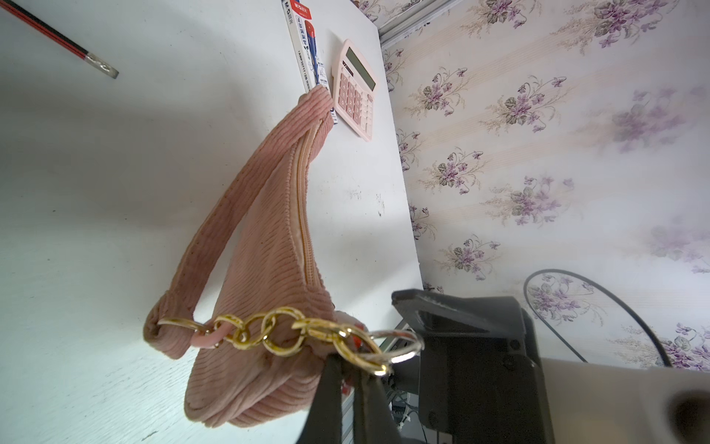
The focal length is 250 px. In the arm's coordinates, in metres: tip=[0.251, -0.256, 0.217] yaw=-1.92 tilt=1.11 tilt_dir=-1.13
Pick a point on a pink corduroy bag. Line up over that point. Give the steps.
Pink corduroy bag: pixel (247, 387)
Where the gripper would land: (351, 359)
Error right in the picture ≈ -0.015 m
Error up in the picture ≈ -0.013 m
Picture right, in the arm's axes = (cos(yaw), sin(yaw)) = (cos(-1.92), sin(-1.92)) = (-0.342, -0.940)
Picture up, in the arm's axes = (-sin(yaw), cos(yaw)) = (0.940, -0.342)
Move = error right × picture right + error up × picture up = -0.015 × (-0.342, -0.940) + (-0.013) × (0.940, -0.342) = (-0.007, 0.019) m
Goal = tip + move = (0.251, -0.256) + (-0.007, 0.019) = (0.244, -0.237) m
Distance to move = √((-0.007)² + 0.019²) = 0.02025 m
Lined up before moving (within 0.02 m)? 0.02025 ≥ 0.02, so no
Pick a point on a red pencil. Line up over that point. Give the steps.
Red pencil: pixel (82, 51)
Where the gripper would land: (351, 359)
Error right in the picture ≈ -0.071 m
Error up in the picture ≈ 0.190 m
Picture right, in the arm's axes = (cos(yaw), sin(yaw)) = (cos(-1.92), sin(-1.92)) = (-0.342, -0.940)
Picture up, in the arm's axes = (-sin(yaw), cos(yaw)) = (0.940, -0.342)
Move = error right × picture right + error up × picture up = -0.071 × (-0.342, -0.940) + 0.190 × (0.940, -0.342) = (0.203, 0.002) m
Goal = tip + move = (0.251, -0.256) + (0.203, 0.002) = (0.454, -0.254) m
Distance to move = √(0.203² + 0.002²) = 0.203 m
Lined up before moving (within 0.02 m)? 0.203 ≥ 0.02, so no
